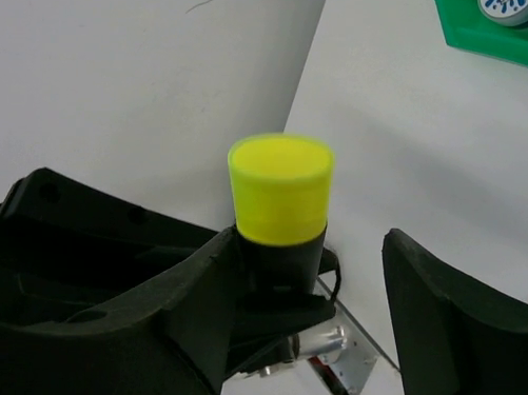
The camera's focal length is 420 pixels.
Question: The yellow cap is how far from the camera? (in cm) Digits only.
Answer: 10

